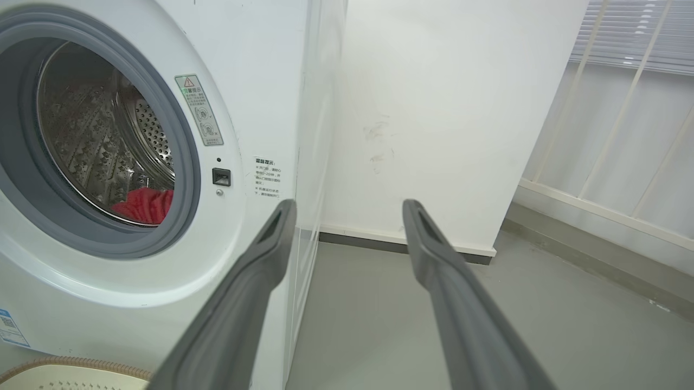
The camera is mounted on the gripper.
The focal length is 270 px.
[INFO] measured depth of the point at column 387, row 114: 882 millimetres
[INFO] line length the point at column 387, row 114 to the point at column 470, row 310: 868 millimetres
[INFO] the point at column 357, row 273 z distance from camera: 940 millimetres
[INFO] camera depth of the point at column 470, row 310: 68 millimetres
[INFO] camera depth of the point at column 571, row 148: 1362 millimetres
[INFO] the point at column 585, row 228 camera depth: 1379 millimetres
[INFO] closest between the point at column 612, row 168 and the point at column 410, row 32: The point at column 410, row 32
